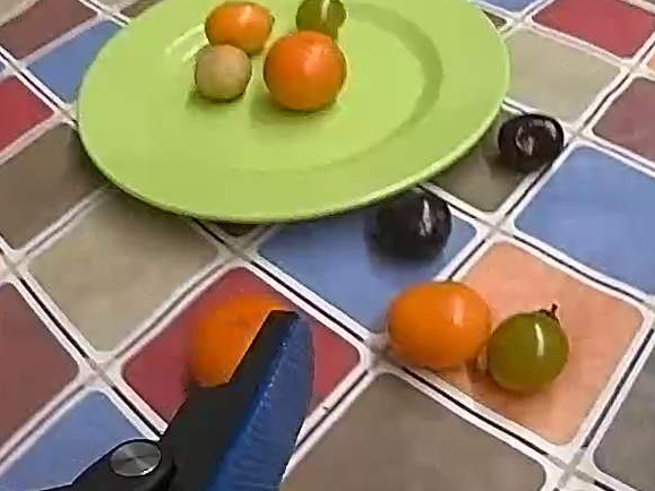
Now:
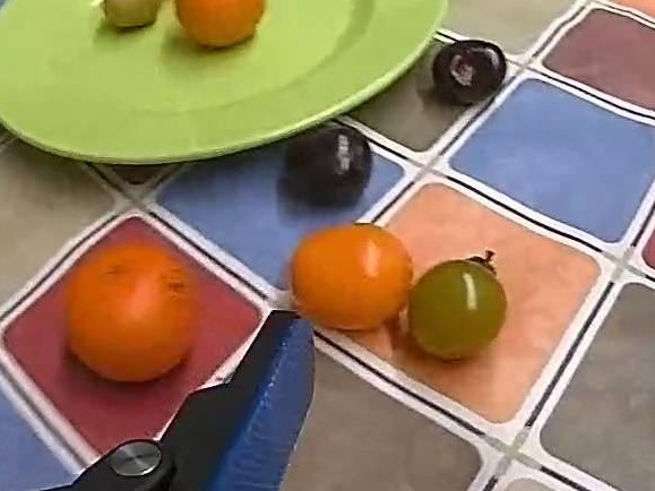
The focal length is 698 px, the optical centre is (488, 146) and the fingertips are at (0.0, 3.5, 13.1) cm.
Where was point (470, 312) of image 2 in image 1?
[539, 357]
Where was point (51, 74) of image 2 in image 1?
[152, 136]
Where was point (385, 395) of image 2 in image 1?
[466, 422]
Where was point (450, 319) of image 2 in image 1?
[521, 360]
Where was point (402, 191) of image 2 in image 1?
[475, 249]
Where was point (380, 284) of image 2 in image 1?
[465, 332]
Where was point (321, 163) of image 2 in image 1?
[408, 225]
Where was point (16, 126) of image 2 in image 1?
[122, 181]
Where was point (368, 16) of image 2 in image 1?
[437, 86]
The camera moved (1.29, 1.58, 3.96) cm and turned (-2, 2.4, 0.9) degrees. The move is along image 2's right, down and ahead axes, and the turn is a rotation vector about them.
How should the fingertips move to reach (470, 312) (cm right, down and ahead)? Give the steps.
In image 1: (539, 357)
Lens distortion: too large to triangulate
Depth ≈ 17.7 cm
Right of the camera = (x − centre x) × depth ÷ focal length = (470 − 488) × 17.7 ÷ 698 = -0.5 cm
Down from the camera = (y − centre y) × depth ÷ focal length = (312 − 146) × 17.7 ÷ 698 = 4.2 cm
From the fingertips = (right, down, depth) − fingertips = (-0.5, 4.2, 17.7) − (0.0, 3.5, 13.1) = (-0.5, 0.7, 4.6) cm
Would closing now pinch that exact spot? no
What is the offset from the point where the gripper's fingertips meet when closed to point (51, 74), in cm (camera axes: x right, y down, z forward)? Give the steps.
In image 1: (152, 136)
Lens distortion: too large to triangulate
Depth ≈ 25.1 cm
Right of the camera ≈ -18.4 cm
Down from the camera ≈ -3.1 cm
From the fingertips = (right, down, depth) − fingertips = (-18.4, -3.1, 25.1) − (0.0, 3.5, 13.1) = (-18.4, -6.6, 12.0) cm
Would closing now pinch that exact spot? no
